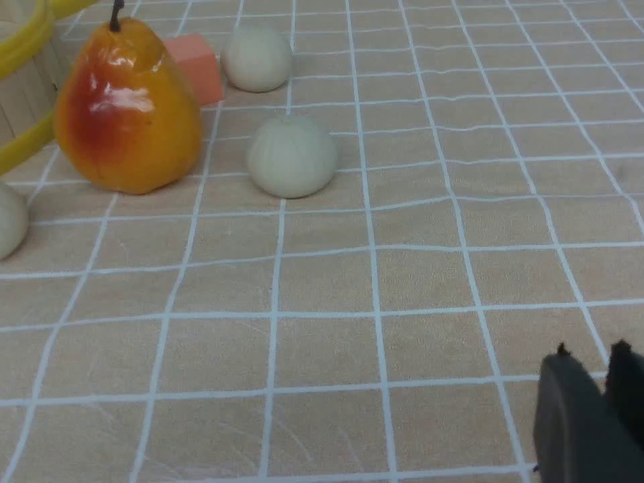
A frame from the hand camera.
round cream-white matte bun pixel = (291, 157)
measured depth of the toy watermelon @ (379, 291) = toy watermelon not visible
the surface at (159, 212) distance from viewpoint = 35 centimetres
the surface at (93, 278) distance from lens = 31 centimetres
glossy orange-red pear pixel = (126, 110)
